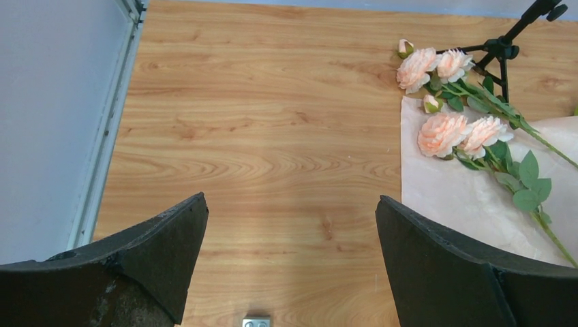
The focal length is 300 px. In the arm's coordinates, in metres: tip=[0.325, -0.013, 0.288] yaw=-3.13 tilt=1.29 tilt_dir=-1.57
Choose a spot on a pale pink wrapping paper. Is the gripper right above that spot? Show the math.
Pale pink wrapping paper: pixel (452, 193)
Going straight down, the gripper lands at: (286, 256)
Error right in the picture ≈ 0.249 m
Error up in the picture ≈ 0.093 m
Picture right, in the arm's axes = (cos(yaw), sin(yaw)) = (cos(-3.13), sin(-3.13)) = (-1.000, -0.012)
Picture up, in the arm's axes = (-sin(yaw), cos(yaw)) = (0.012, -1.000)
Move = error right · picture right + error up · picture up = 0.249 · (-1.000, -0.012) + 0.093 · (0.012, -1.000) = (-0.248, -0.096) m
Goal = tip + move = (0.325, -0.013) + (-0.248, -0.096) = (0.077, -0.109) m
Length of the move = √((-0.248)² + (-0.096)²) = 0.266 m
Lined up (within 0.02 m)? 0.266 ≥ 0.02, so no
